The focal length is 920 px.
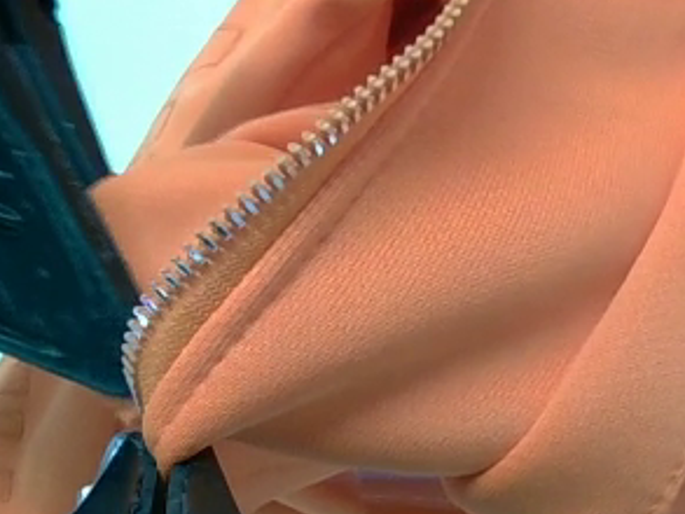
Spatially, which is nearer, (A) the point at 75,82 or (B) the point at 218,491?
(B) the point at 218,491

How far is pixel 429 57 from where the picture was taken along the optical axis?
0.153 metres

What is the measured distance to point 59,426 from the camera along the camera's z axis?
30.7 cm

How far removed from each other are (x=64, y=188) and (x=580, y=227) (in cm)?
8.8

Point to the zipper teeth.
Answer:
(349, 110)

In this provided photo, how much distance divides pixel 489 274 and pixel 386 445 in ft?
0.105

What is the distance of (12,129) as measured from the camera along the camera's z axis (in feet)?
0.513

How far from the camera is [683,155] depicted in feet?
0.585

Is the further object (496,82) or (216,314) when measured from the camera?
(496,82)

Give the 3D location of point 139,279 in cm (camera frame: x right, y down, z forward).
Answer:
(-3.6, 0.4, 16.0)

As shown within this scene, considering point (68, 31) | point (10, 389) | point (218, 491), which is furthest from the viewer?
point (68, 31)

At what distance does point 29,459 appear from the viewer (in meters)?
0.315

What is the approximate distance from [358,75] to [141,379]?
21.0 cm

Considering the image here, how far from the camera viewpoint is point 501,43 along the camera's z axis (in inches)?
6.87

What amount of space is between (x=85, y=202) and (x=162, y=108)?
316mm

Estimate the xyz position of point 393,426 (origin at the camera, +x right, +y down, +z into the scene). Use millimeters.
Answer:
(8, 28, 150)

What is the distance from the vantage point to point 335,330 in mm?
137

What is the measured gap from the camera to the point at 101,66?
518 mm
